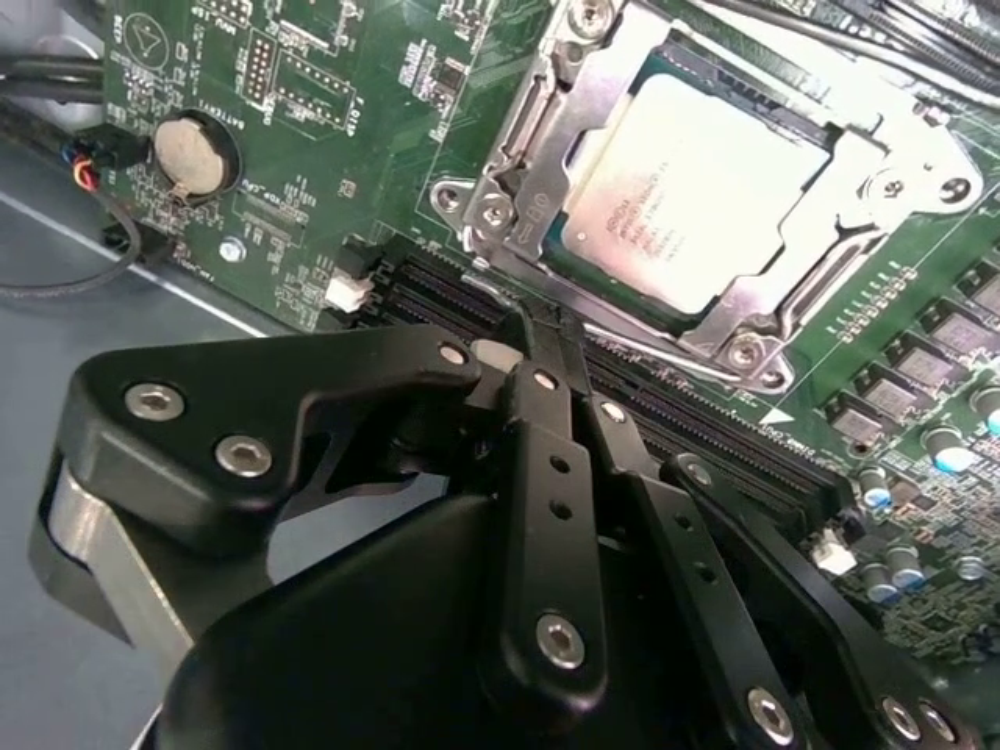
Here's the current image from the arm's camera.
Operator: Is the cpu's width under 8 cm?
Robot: yes
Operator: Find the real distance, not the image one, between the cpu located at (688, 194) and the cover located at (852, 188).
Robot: Roughly 3.2 cm in a straight line.
